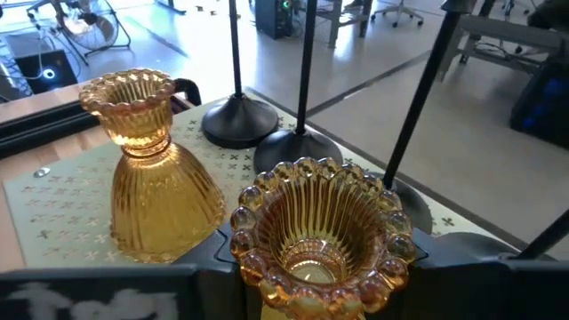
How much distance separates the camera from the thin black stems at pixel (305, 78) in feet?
0.6 feet.
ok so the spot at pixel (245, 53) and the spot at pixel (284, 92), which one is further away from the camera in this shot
The spot at pixel (245, 53).
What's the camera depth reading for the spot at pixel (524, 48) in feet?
7.9 feet.
